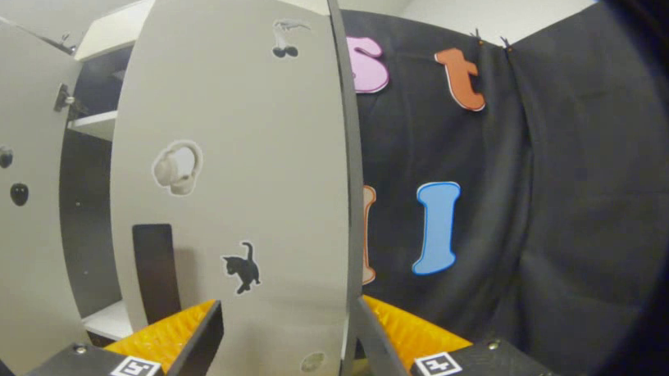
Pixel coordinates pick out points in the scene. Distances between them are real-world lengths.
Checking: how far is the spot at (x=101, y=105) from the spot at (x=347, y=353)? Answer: Around 677 mm.
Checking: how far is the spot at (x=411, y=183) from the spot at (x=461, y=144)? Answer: Around 234 mm.
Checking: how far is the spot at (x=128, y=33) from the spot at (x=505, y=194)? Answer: Around 1101 mm.
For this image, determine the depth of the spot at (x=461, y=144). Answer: 744 mm from the camera.
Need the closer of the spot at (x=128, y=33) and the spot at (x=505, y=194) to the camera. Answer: The spot at (x=128, y=33) is the nearer one.
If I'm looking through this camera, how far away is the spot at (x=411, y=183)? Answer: The depth is 707 mm.
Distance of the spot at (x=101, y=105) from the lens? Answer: The spot at (x=101, y=105) sits about 348 mm away.
